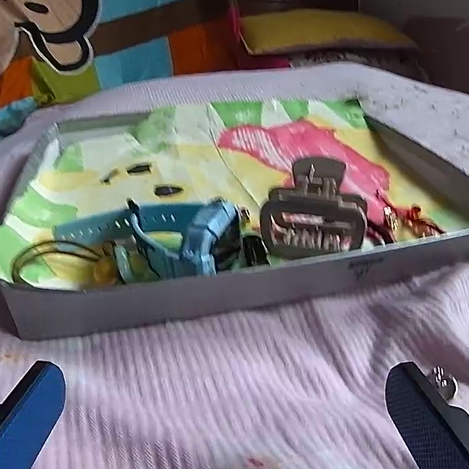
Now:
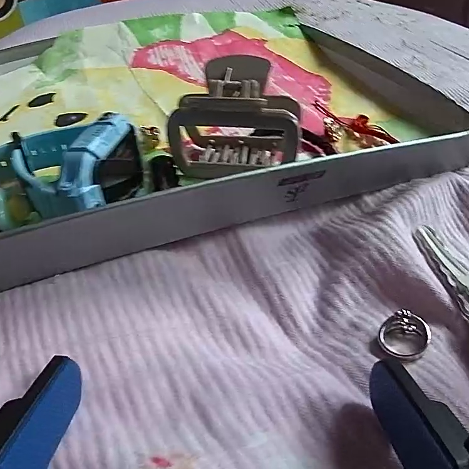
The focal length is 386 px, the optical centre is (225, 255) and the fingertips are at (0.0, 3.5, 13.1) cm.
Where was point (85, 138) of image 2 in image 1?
[204, 217]
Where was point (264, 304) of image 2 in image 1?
[329, 358]
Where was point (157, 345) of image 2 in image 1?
[248, 382]
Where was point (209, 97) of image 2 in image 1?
[297, 193]
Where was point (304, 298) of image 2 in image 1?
[360, 356]
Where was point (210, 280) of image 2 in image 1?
[288, 337]
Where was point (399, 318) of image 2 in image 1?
[434, 374]
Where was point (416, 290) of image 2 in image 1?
[449, 354]
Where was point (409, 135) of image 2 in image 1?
[453, 224]
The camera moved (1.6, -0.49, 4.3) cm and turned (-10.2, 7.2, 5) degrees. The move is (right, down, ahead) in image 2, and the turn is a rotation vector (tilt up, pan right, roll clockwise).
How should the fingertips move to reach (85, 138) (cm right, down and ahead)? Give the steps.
In image 1: (204, 217)
Lens distortion: too large to triangulate
Depth: about 13.2 cm
Right of the camera: about -5.2 cm
Down from the camera: about -4.3 cm
Offset = (right, down, depth) - fingertips = (-5.2, -4.3, 13.2) - (0.0, 3.5, 13.1) = (-5.2, -7.8, 0.1) cm
Is that point where the fingertips would close? no
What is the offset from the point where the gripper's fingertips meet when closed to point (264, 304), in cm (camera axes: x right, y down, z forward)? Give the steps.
In image 1: (329, 358)
Lens distortion: too large to triangulate
Depth: about 15.6 cm
Right of the camera = (x - centre x) * depth / focal length = (264 - 225) * 15.6 / 386 = 1.6 cm
Down from the camera = (y - centre y) * depth / focal length = (304 - 255) * 15.6 / 386 = 2.0 cm
Offset = (right, down, depth) - fingertips = (1.6, 2.0, 15.6) - (0.0, 3.5, 13.1) = (1.6, -1.5, 2.5) cm
Is that point where the fingertips would close? no
